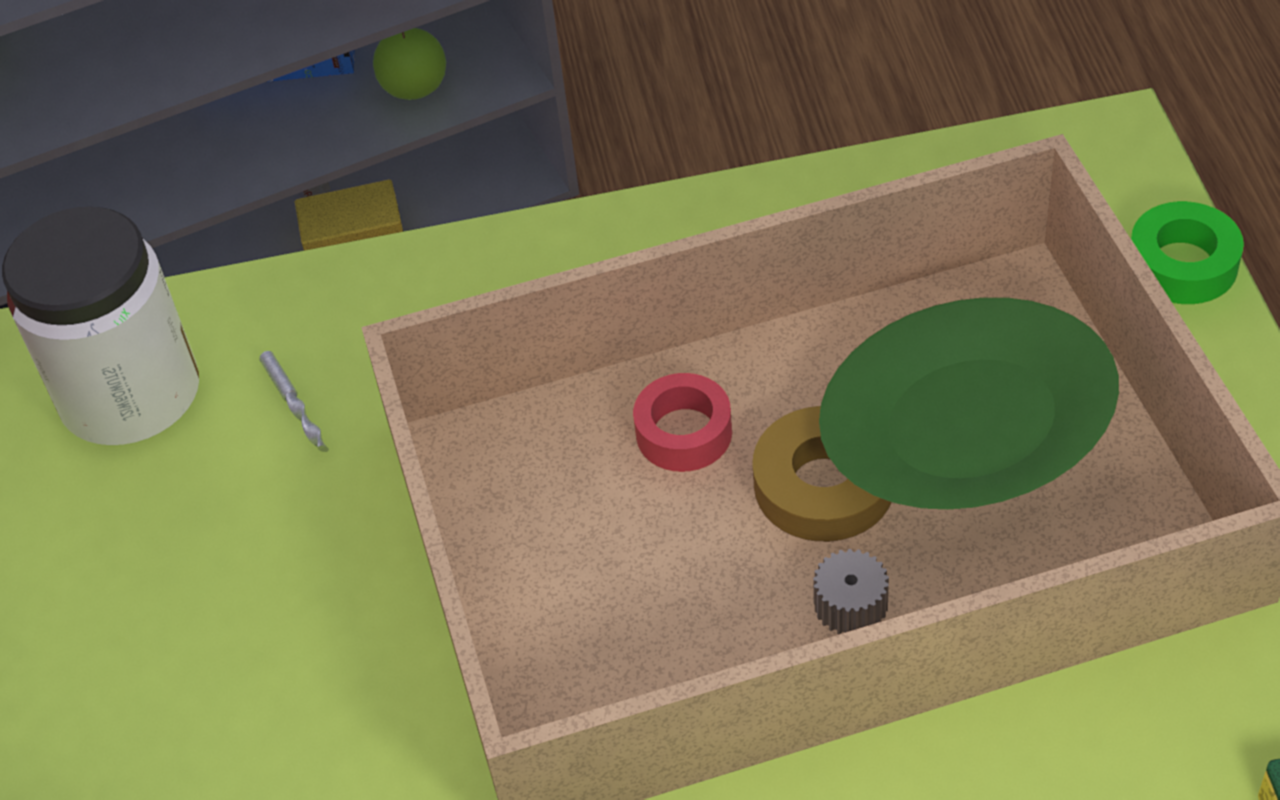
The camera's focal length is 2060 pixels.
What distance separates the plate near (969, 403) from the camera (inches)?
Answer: about 40.5 inches
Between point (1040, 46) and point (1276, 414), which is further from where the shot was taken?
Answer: point (1040, 46)
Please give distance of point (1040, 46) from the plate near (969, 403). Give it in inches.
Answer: about 54.1 inches
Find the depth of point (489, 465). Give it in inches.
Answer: about 42.0 inches
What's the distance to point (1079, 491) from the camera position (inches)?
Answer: about 40.4 inches
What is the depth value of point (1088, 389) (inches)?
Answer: about 39.4 inches
